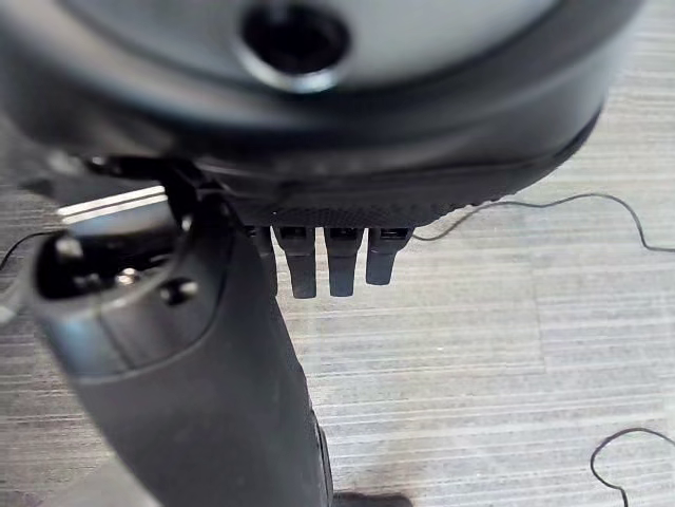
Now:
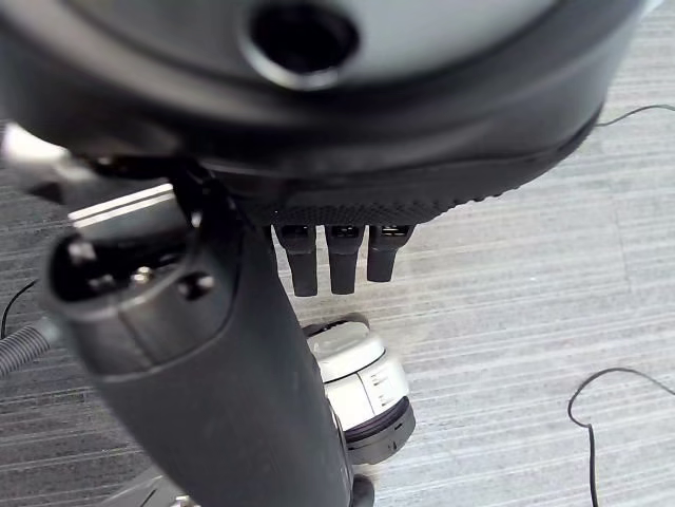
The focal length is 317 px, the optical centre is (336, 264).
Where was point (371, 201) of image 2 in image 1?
on the gripper
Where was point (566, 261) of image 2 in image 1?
[477, 334]
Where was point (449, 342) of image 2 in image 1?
[344, 409]
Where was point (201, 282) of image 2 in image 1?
moved
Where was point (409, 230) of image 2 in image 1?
on the gripper
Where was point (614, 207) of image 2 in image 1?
[534, 282]
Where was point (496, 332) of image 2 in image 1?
[393, 402]
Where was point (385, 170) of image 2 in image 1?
on the gripper
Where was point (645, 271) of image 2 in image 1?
[564, 351]
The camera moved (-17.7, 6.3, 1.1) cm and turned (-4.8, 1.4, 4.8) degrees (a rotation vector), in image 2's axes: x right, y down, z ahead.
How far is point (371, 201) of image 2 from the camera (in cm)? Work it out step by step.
Match in image 1: it moves with the camera, so can't triangulate
Depth ≈ 8.1 cm
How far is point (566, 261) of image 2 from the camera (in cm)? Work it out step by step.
Match in image 1: (477, 334)
Lens distortion: small
Corrected for the turn = (477, 334) rotated by (4.8, -1.4, -4.8) degrees = (470, 295)
Shift in x = 470 - 566 = -96 px
Pixels from centre = 470 - 336 = 134 px
Depth = (focal length × move right - pixels from centre × move ahead) / shift = (317 × (-17.7) - 134 × 1.1) / (-96) = (-5610.9 - 147.4) / (-96) = -5758.3 / (-96) = 60.0 cm
